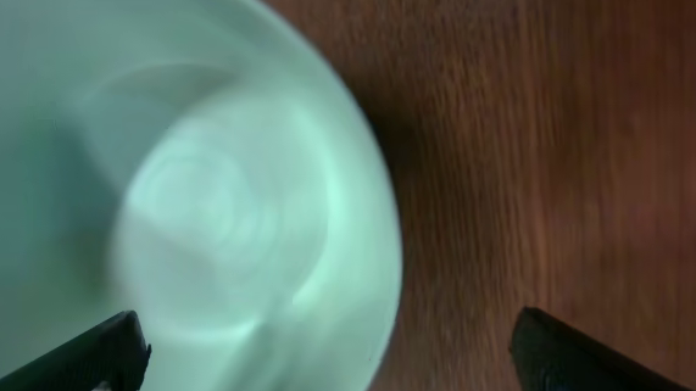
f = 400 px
1. How far off is the spot at (190,297) from whoever took this picture? Reply in plain English.
133 millimetres.
2. Check which of the spot at (101,57) and the spot at (661,328) is farther from the camera. Reply in plain English.
The spot at (661,328) is further.
3. Which one is more in the foreground, the pale green cup at pixel (185,178) or the spot at (575,375)? Reply in plain English.
the spot at (575,375)
4. What is the true 3D distance from the pale green cup at pixel (185,178) to the spot at (661,328)? Reply in plain English.
Best guess: 165 millimetres.
5. Find the distance between the spot at (101,57) and the spot at (575,375). Reply in plain English.
That's roughly 137 millimetres.
6. Find the real distance, not the image one, between the spot at (127,166) and the spot at (78,113). Reply in plain English.
roughly 21 millimetres
7. So how far away from us is the spot at (78,113) in this picture? Reply in plain English.
About 117 millimetres.
8. Camera distance of the spot at (127,166)? Reply in plain English.
It's roughly 124 millimetres from the lens.
